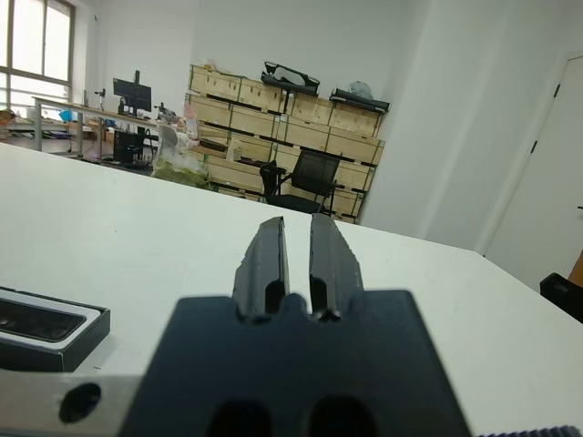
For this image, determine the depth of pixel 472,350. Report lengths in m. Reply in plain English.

The distance from the camera to pixel 472,350 is 0.292 m.

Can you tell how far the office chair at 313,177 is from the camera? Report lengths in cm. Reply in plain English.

From the viewpoint of this photo, the office chair at 313,177 is 255.9 cm away.

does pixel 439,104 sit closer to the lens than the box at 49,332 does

nope

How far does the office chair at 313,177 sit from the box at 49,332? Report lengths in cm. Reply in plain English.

distance from the box at 49,332 to the office chair at 313,177 is roughly 248.1 cm

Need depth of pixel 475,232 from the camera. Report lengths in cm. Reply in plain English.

The depth of pixel 475,232 is 240.7 cm.

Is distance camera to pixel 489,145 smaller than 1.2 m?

nope

